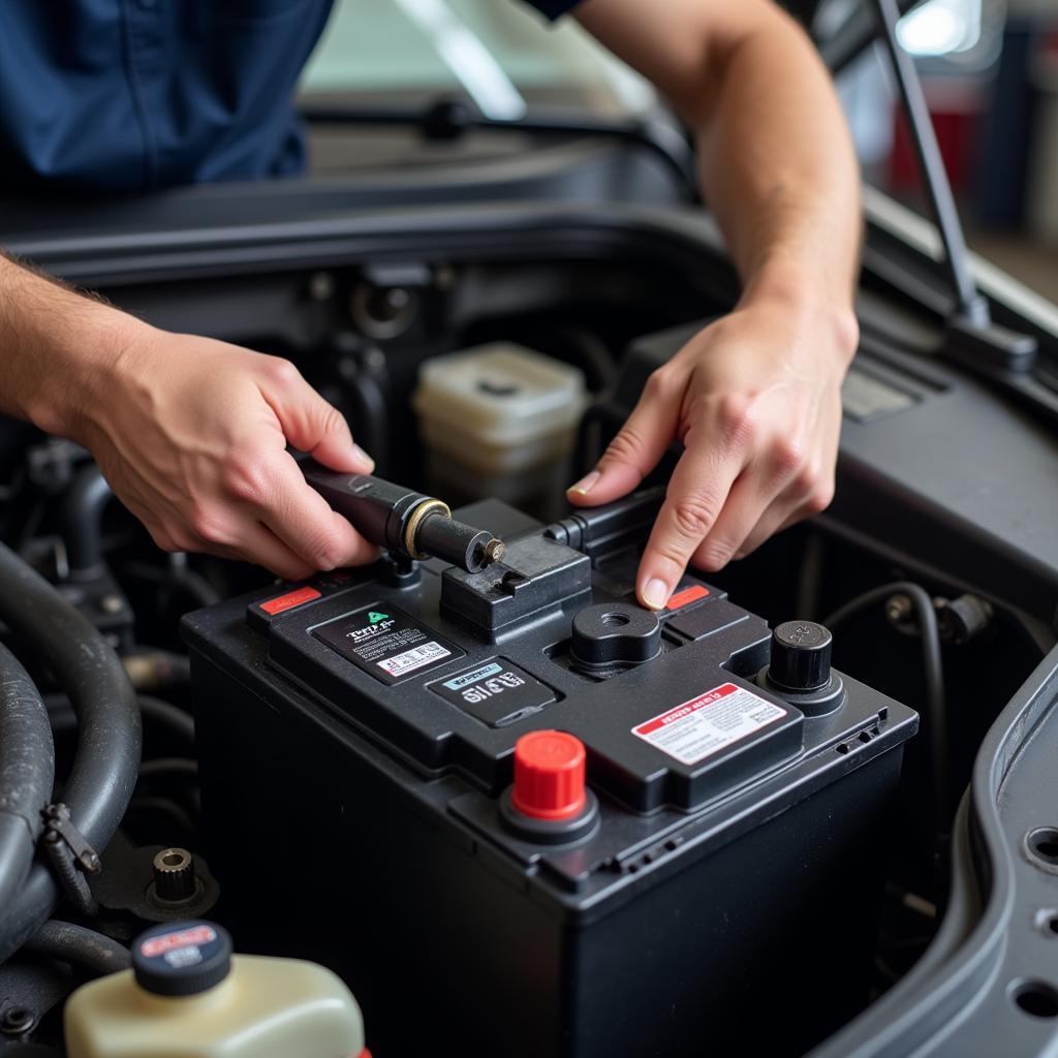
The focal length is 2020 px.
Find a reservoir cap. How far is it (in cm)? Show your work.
Pixel: (182, 958)
Edges: (132, 966), (230, 951)
Size in pixels = √((230 - 132)² + (966 - 951)²) = 99 px
Real size ≈ 3.4 cm
Depth = focal length · real size / size in pixels = 2020 · 3.4 / 99 = 69.4 cm
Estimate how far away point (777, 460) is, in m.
0.898
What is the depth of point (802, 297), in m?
0.971
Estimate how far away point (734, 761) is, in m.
0.731
